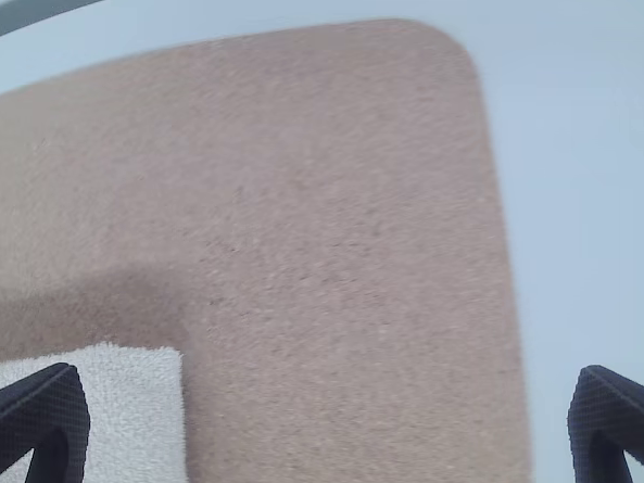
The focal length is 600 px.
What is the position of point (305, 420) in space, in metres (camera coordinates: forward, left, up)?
(0.240, 0.007, -0.074)

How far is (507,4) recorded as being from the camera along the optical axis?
0.29 metres

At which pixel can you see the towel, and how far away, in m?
(123, 415), 0.243 m

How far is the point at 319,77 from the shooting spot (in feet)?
0.93

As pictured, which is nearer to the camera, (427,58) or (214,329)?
(214,329)

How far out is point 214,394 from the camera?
0.25m

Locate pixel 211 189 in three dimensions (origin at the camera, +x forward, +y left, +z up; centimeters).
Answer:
(27.2, 5.1, 2.4)

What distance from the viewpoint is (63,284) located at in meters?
0.27

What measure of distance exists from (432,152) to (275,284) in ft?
0.31

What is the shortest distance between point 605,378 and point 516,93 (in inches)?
8.67

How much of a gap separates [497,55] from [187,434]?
0.24 metres

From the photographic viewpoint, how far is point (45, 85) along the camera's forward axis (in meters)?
0.30

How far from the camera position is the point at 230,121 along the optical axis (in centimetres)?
28.1

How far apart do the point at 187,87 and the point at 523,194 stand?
0.17 m

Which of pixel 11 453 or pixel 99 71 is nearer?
pixel 11 453

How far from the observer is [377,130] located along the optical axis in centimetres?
27.4

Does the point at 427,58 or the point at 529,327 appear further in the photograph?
the point at 427,58

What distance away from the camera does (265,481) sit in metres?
0.23
